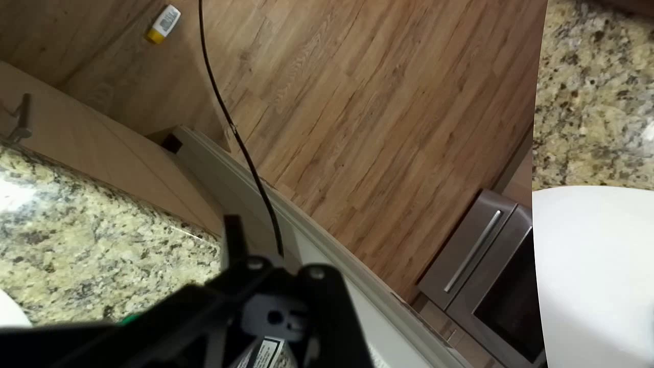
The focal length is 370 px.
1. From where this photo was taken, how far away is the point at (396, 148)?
Approximately 110.3 centimeters
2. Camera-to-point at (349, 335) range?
Approximately 8.1 centimeters
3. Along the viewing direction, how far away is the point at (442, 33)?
Approximately 102.9 centimeters
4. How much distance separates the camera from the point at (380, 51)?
Approximately 97.1 centimeters
